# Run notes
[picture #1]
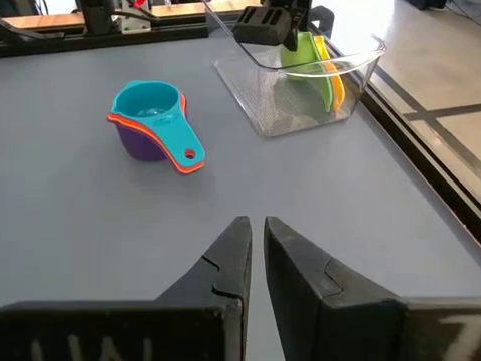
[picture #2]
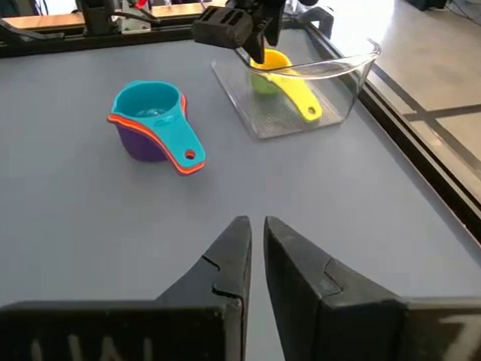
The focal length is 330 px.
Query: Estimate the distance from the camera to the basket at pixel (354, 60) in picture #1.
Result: Maybe 37.6 cm.
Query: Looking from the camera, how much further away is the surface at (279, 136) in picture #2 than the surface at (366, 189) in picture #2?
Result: Depth difference is 6.0 cm.
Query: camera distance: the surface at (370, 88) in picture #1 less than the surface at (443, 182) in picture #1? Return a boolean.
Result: False
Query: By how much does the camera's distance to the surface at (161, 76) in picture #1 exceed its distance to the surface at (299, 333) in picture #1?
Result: The surface at (161, 76) in picture #1 sits 47.1 cm further back.
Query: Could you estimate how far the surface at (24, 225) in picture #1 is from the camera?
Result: It's roughly 32.7 cm from the lens.
